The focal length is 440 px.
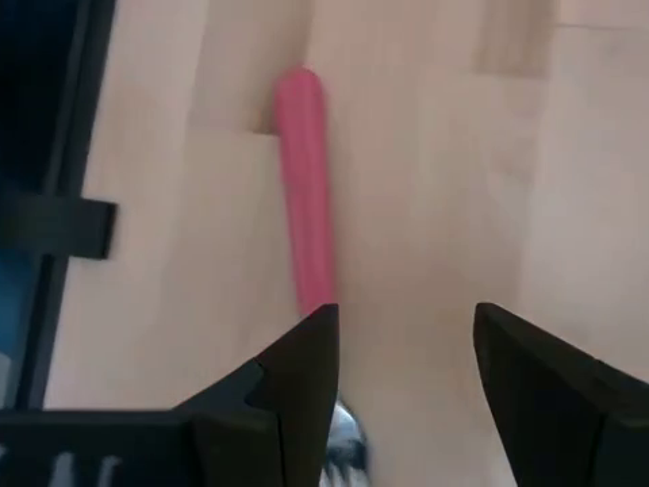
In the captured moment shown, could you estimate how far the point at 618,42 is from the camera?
147 mm

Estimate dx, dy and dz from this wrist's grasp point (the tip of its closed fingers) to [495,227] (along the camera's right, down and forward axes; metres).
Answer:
(0.041, -0.025, 0.044)

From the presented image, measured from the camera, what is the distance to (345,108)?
171 mm

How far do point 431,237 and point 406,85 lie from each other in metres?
0.059

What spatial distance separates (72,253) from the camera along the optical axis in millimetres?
190

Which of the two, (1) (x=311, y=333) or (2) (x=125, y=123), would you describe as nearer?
(1) (x=311, y=333)

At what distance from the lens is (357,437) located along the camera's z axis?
15.6 cm

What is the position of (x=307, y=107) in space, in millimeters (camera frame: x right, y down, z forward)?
(-6, -53, 172)

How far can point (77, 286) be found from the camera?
0.193 m

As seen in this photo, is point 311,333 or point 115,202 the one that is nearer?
point 311,333

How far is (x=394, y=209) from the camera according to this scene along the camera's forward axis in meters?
0.162

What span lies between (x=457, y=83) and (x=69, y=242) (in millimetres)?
169

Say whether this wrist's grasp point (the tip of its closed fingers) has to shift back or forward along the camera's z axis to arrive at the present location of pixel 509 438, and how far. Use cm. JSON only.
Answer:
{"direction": "back", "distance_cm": 2.4}

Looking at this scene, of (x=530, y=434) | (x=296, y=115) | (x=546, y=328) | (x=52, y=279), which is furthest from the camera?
(x=52, y=279)

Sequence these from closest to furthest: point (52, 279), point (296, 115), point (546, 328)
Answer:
point (546, 328) < point (296, 115) < point (52, 279)

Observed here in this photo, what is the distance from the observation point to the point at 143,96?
7.67 inches

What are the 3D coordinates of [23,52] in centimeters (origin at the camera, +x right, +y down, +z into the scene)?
(-13.9, -8.9, 21.6)

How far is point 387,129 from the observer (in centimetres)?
16.5

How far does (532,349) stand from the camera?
0.075 m

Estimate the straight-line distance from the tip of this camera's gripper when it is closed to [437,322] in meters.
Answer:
0.051

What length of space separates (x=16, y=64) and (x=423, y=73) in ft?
0.618

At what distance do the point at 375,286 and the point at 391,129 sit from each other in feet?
0.195

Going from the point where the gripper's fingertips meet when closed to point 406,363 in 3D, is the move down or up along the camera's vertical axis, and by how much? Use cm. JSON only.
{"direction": "down", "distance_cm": 2.3}

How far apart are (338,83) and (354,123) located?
18 mm

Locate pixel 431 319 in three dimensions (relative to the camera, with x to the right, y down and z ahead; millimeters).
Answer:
(39, 27, 154)
